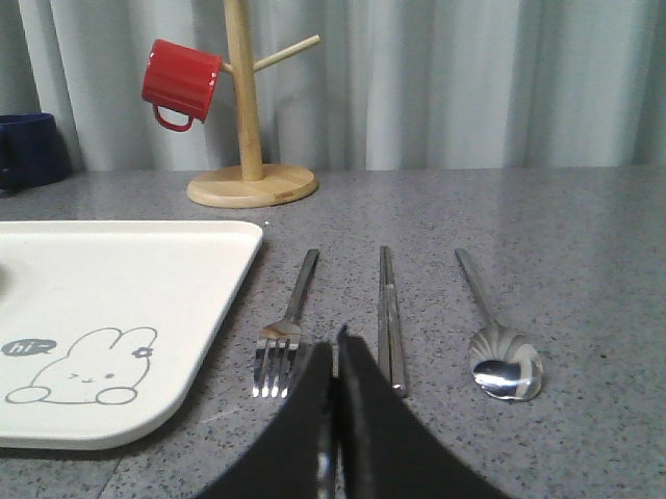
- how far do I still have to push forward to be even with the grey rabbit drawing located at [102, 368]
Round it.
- 14 centimeters
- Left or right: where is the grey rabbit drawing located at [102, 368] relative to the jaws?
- left
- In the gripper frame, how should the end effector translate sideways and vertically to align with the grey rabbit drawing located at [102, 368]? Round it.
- 13 centimeters to the left, 10 centimeters down
